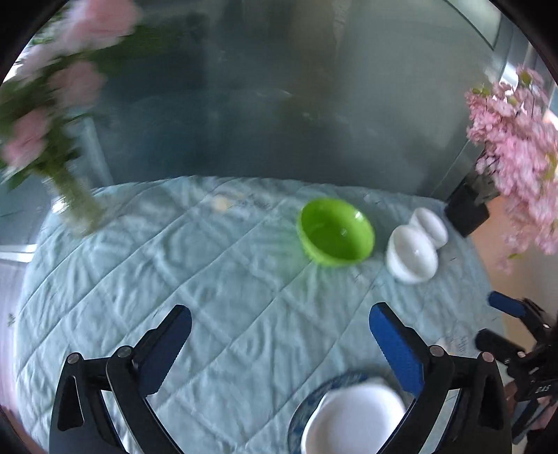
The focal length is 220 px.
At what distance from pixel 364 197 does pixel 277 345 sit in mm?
355

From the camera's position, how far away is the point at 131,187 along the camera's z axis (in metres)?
0.344

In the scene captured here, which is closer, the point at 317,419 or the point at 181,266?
the point at 317,419

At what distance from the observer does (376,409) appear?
0.638 feet

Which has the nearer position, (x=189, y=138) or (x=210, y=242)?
(x=210, y=242)

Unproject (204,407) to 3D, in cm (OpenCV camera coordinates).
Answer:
(-8.8, 19.4, 18.7)

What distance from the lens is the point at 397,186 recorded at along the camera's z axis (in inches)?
24.70

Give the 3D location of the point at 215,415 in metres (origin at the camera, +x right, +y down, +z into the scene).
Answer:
(-0.076, 0.203, 0.184)

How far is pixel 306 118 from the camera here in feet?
1.473

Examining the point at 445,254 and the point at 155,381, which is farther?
the point at 445,254

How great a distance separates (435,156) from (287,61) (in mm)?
518

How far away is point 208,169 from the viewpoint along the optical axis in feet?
1.819

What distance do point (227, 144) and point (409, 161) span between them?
1.751 feet

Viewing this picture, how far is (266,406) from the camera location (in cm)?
20.1

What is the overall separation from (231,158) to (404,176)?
537mm

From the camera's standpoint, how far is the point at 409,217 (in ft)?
1.421

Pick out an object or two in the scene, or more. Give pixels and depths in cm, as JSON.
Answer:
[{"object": "blue-rimmed plate", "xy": [314, 395], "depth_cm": 21.6}, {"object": "white dish", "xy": [352, 419], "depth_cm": 19.2}]

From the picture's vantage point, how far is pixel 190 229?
12.88 inches
